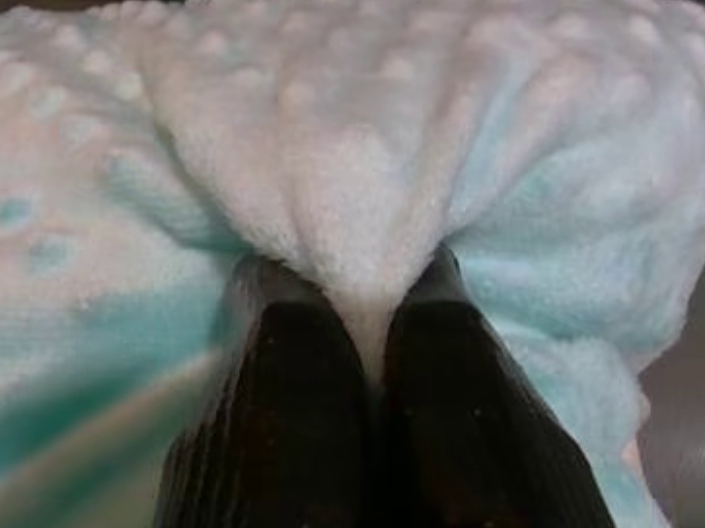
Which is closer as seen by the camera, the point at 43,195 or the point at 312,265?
the point at 312,265

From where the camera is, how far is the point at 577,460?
7.0cm

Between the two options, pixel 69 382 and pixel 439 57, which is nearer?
pixel 69 382

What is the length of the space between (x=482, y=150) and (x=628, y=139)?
2.9 cm

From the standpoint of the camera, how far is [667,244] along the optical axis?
12.9cm

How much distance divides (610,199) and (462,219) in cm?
3.0

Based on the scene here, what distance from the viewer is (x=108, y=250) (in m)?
0.106

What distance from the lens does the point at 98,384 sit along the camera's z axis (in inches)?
4.04

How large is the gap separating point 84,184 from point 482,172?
0.186 feet

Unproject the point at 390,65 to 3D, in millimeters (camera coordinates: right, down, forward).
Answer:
(6, -31, 121)

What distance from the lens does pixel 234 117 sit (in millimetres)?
107

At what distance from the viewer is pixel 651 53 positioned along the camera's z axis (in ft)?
0.454

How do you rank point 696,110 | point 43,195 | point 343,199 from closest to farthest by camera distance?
point 343,199 → point 43,195 → point 696,110

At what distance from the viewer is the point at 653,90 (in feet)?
0.428

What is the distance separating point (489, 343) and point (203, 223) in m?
0.044

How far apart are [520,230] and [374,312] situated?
38 mm

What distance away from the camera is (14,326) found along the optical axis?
0.101 meters

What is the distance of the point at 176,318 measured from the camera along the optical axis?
0.103m

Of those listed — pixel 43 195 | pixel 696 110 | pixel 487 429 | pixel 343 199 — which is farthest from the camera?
pixel 696 110

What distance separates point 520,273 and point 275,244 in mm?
40

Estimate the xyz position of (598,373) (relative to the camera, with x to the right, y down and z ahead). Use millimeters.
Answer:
(37, 16, 124)

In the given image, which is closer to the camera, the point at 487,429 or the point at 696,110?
the point at 487,429

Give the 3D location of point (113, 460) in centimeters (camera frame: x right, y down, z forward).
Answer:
(-3.1, 2.5, 10.1)
